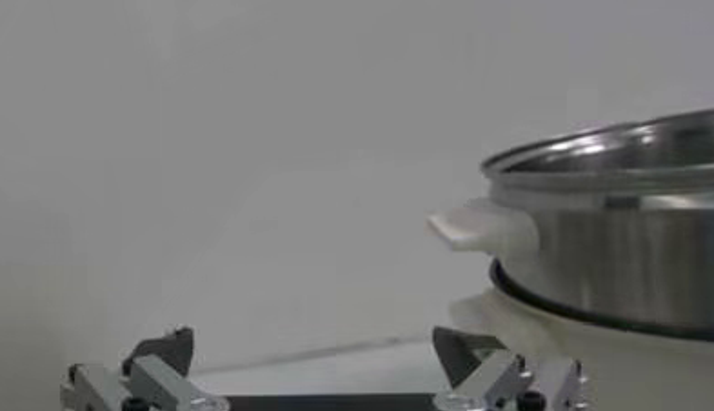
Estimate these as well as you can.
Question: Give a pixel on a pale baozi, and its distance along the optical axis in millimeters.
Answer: not visible

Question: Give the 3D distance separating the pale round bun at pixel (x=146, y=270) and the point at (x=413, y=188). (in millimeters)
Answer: no pale round bun visible

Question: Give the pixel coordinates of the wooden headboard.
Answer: not in this picture

